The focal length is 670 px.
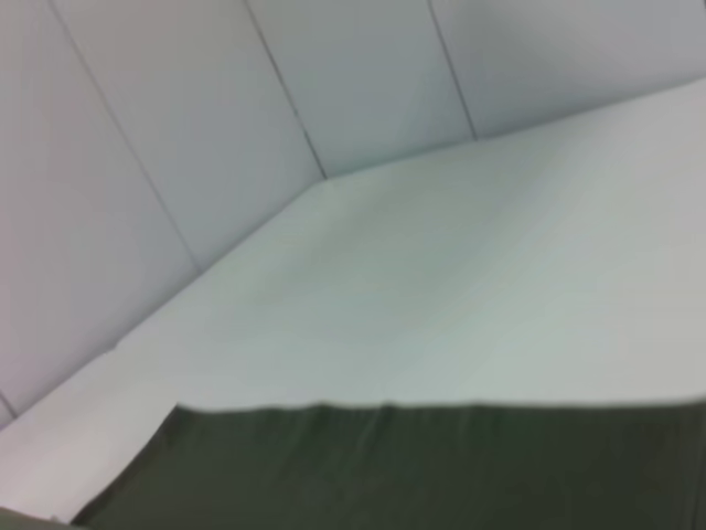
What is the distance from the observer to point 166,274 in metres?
1.120

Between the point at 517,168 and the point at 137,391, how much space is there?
1.948 ft

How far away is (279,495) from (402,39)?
34.57 inches

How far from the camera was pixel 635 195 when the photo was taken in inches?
28.05

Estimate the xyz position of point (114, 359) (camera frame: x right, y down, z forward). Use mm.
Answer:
(-355, 132, 973)

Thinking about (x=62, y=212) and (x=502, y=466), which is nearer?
(x=502, y=466)

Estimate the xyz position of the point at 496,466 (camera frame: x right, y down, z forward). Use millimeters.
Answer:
(90, 130, 440)

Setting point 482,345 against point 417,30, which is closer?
point 482,345

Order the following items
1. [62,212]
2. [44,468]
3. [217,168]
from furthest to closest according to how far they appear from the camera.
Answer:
[217,168]
[62,212]
[44,468]

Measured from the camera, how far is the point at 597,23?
3.283 feet

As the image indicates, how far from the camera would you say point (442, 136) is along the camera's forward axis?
122.5 cm

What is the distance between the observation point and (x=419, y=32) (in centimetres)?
114.7

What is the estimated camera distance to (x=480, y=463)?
45.0cm

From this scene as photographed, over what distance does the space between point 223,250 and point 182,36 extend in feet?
1.241

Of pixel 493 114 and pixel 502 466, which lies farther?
pixel 493 114

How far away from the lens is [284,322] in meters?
0.818

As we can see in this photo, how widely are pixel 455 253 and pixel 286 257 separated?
34.7 centimetres

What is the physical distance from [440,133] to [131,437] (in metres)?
0.769

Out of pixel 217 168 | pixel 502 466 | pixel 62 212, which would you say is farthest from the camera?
pixel 217 168

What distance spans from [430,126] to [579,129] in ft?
1.029

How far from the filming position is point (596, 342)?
515 mm

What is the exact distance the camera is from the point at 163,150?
113.2cm

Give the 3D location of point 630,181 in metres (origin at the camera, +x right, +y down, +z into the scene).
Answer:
(0.302, -0.096, 0.751)
